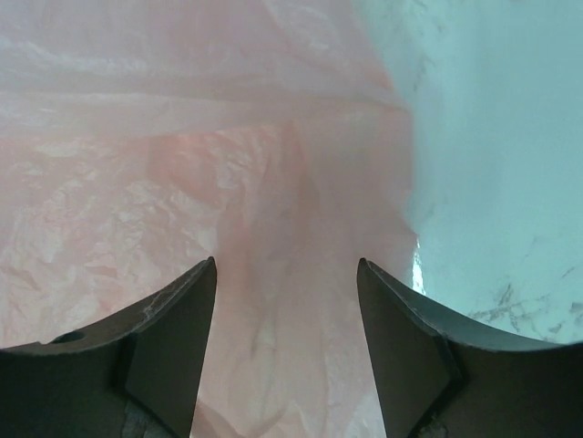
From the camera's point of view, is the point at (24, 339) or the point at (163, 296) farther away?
point at (24, 339)
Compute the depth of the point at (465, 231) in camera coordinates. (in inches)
6
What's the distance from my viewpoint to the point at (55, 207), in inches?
7
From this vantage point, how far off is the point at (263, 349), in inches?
7
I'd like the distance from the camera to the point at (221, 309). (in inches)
7
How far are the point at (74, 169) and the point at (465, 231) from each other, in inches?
7
